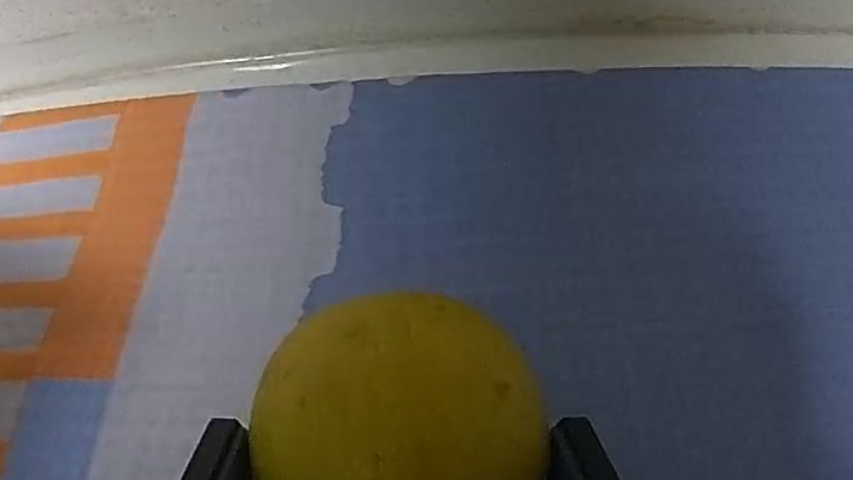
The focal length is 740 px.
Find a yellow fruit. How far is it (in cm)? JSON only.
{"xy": [396, 426], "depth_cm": 9.8}
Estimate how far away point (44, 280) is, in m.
0.186
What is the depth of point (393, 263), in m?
0.176
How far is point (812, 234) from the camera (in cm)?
16.6
